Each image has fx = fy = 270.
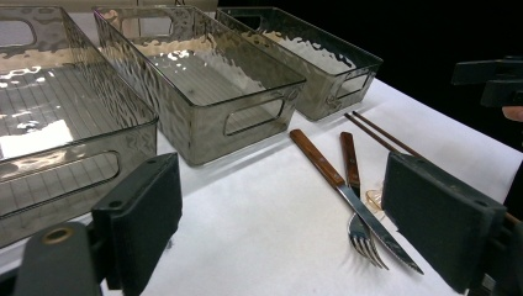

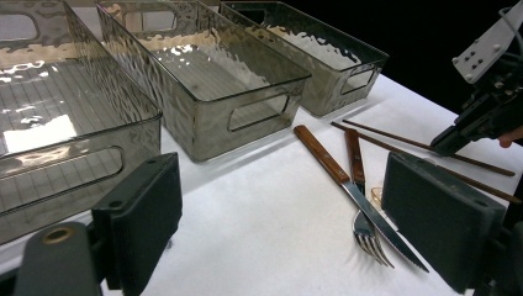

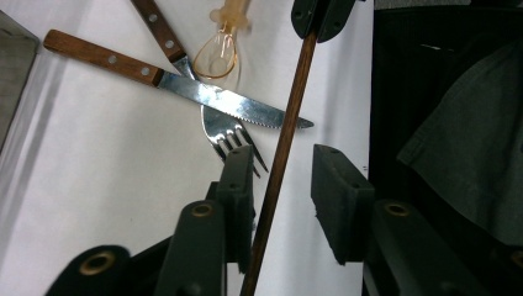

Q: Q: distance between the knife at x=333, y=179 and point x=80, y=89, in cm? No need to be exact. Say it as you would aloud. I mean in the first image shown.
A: Thirty-two centimetres.
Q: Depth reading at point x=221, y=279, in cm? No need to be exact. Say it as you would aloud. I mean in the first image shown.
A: Twenty centimetres.
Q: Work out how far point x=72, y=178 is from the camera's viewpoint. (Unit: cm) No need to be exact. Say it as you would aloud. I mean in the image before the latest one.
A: Twenty-three centimetres.
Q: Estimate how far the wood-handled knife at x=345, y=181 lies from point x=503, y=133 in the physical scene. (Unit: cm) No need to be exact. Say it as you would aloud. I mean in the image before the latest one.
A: Nineteen centimetres.
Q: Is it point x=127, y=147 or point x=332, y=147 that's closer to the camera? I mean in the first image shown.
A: Point x=127, y=147.
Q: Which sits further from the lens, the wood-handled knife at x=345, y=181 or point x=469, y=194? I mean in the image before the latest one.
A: The wood-handled knife at x=345, y=181.
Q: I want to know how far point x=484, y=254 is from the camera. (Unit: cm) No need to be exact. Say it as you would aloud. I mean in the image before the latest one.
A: Six centimetres.
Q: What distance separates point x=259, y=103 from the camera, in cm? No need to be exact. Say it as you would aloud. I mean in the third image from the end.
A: Twenty-eight centimetres.
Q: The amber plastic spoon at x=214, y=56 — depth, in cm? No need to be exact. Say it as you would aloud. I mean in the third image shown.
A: Nineteen centimetres.
